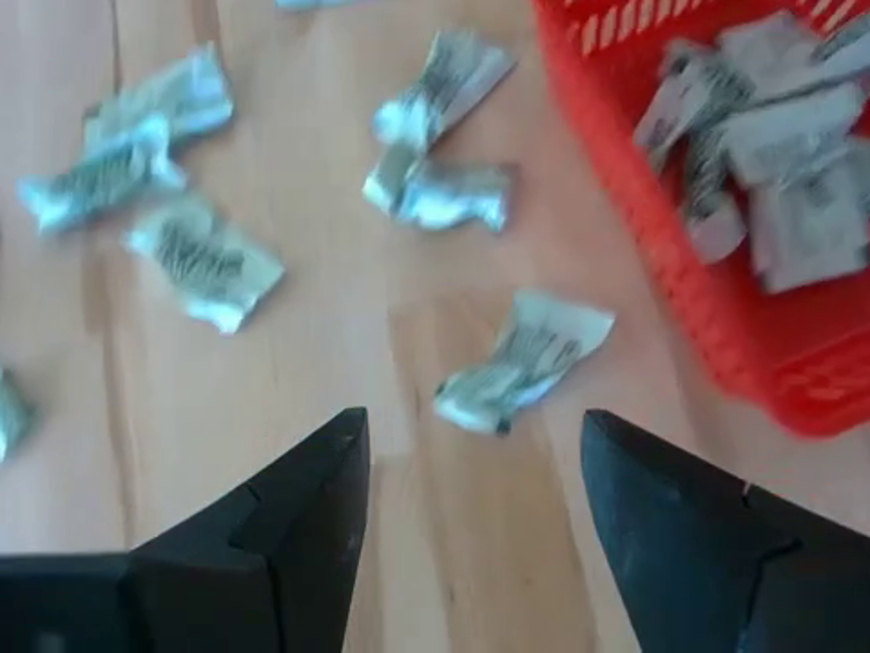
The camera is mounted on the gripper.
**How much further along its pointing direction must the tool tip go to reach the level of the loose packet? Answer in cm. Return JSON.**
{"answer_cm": 7.2}

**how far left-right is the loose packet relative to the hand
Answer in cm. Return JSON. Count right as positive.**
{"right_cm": 2.1}

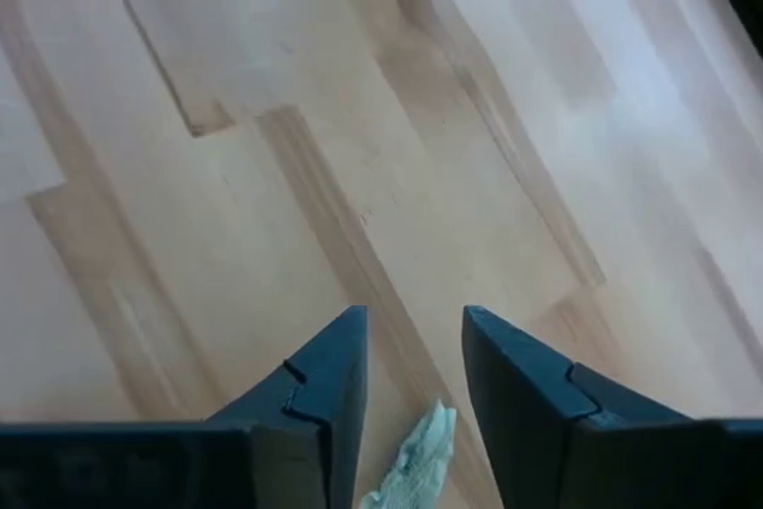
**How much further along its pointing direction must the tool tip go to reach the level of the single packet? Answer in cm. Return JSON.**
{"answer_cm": 3.2}

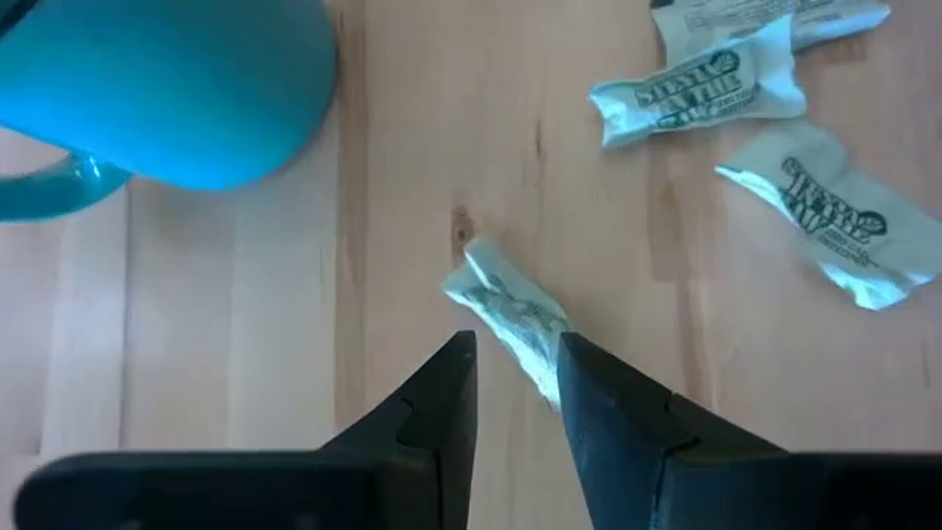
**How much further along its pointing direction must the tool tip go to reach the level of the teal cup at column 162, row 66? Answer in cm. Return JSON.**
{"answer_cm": 3.3}

